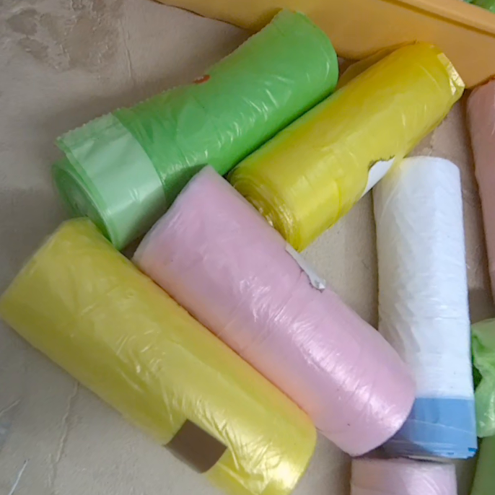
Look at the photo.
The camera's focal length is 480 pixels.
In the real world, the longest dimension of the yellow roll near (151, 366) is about 5 inches.
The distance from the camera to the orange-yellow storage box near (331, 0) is 9 inches.
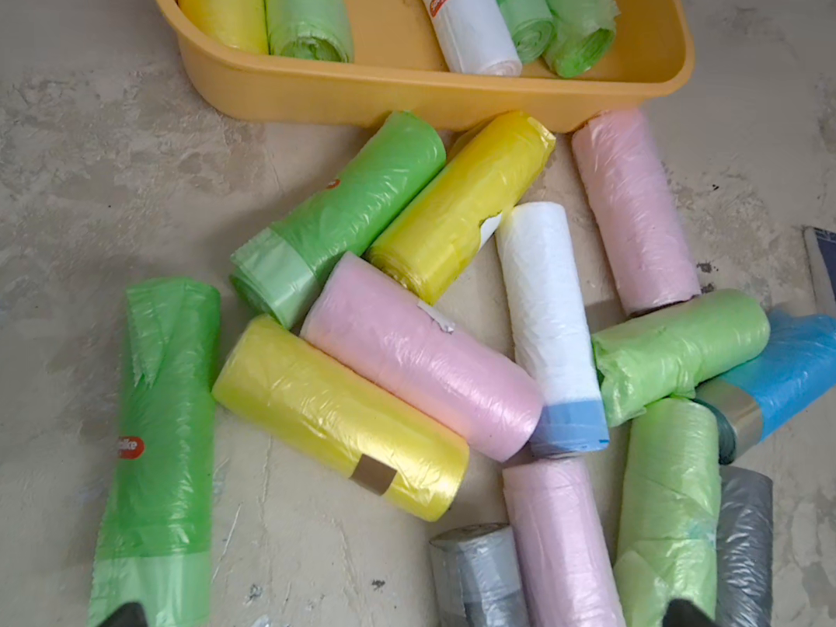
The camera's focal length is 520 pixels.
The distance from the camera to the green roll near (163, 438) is 9 inches.
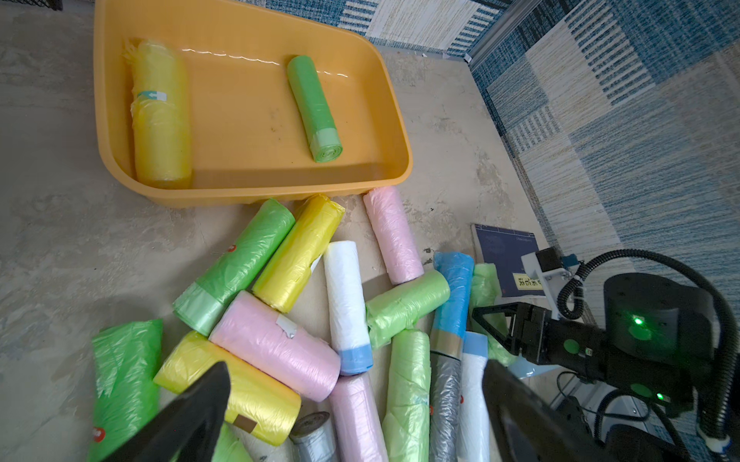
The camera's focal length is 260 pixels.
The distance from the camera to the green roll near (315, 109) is 14 inches.
